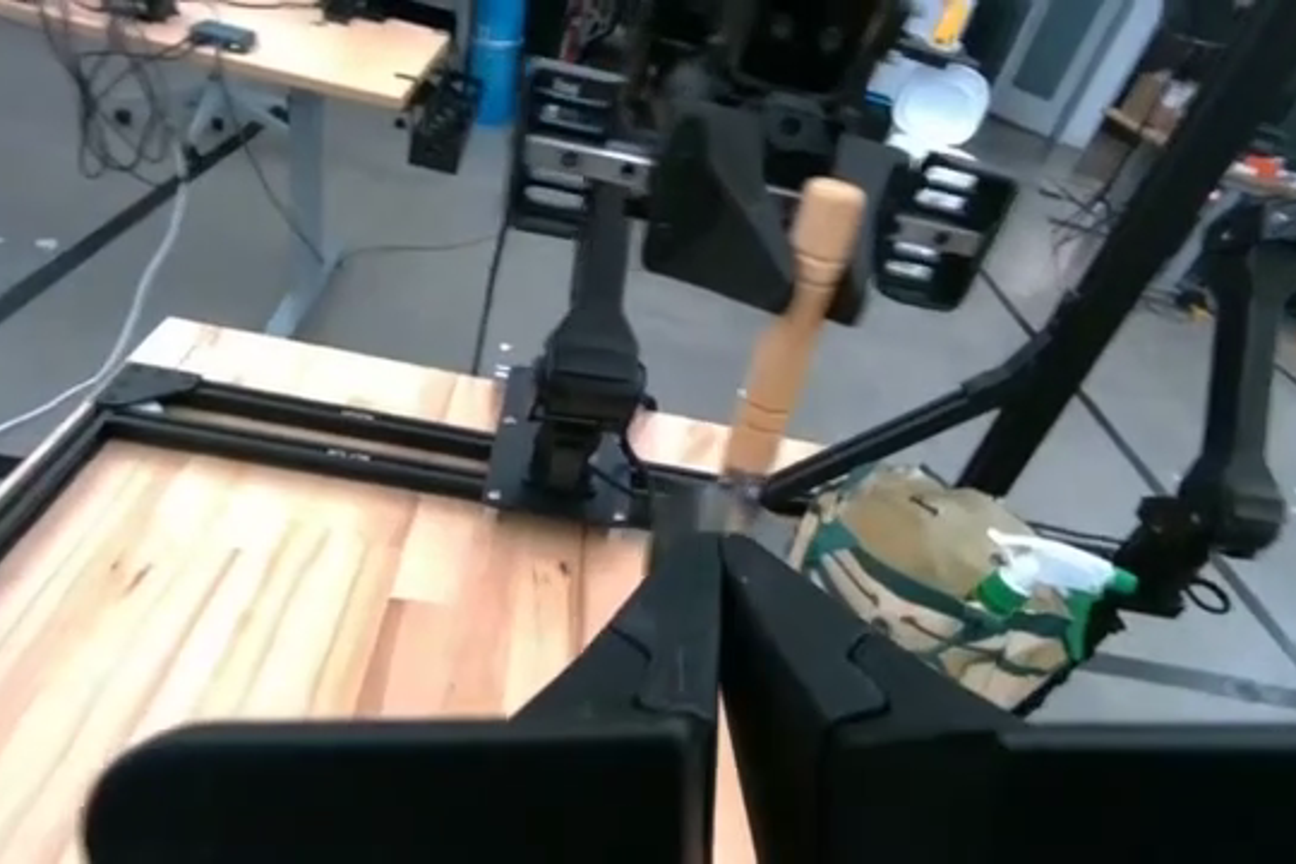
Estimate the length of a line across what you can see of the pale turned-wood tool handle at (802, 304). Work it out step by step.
Actual size ~ 9.3 cm
Opposite edges: (750, 477), (839, 183)
Size in the image = sqrt((839 - 750)**2 + (477 - 183)**2) = 307 px
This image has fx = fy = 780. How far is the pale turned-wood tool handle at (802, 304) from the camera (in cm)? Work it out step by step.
Distance from the camera = focal length * actual size / size in the image = 780 * 9.3 / 307 = 23.6 cm
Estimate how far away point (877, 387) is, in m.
2.913
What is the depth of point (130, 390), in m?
0.642
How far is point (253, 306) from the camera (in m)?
2.282
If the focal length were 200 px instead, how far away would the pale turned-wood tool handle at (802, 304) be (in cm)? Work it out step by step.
Distance from the camera = focal length * actual size / size in the image = 200 * 9.3 / 307 = 6.1 cm
